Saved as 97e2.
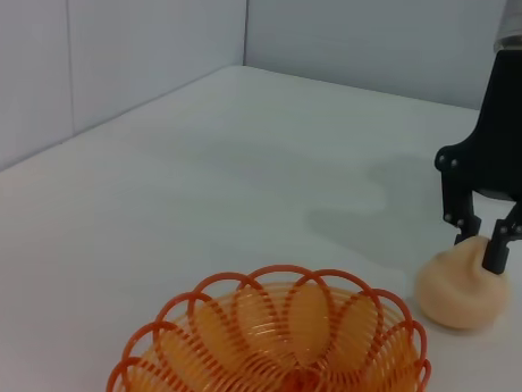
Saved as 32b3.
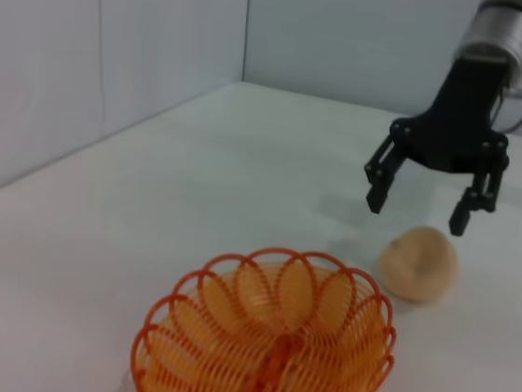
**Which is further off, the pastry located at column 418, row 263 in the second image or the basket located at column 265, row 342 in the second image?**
pastry

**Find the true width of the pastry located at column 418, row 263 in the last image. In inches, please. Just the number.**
2.5

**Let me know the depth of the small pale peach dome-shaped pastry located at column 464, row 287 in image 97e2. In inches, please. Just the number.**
17.4

